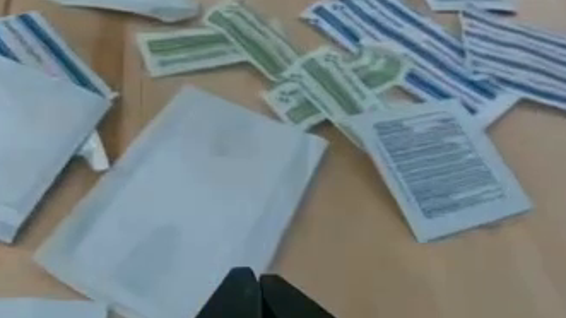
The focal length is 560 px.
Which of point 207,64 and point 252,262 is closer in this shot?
point 252,262

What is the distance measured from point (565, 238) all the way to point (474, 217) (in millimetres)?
31

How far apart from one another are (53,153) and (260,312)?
0.099 meters

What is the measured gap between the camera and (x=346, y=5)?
0.832 ft

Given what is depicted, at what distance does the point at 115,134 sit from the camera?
171 millimetres

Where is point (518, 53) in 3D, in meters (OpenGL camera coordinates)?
(0.102, 0.045, -0.260)

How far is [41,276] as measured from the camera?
0.132 metres

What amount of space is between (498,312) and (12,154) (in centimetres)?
14.5

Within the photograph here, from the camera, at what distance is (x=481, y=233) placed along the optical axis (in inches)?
7.10

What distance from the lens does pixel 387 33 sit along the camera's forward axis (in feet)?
0.802

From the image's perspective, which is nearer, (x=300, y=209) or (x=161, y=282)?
(x=161, y=282)

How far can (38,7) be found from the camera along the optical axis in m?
0.204

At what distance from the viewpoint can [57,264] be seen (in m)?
0.135

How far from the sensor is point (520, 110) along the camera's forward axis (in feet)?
0.761

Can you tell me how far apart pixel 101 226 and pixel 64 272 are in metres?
0.017

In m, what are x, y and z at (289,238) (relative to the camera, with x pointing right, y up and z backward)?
(0.001, -0.023, -0.160)

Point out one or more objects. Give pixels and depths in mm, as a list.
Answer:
- plain white packet [182,204]: 158 mm
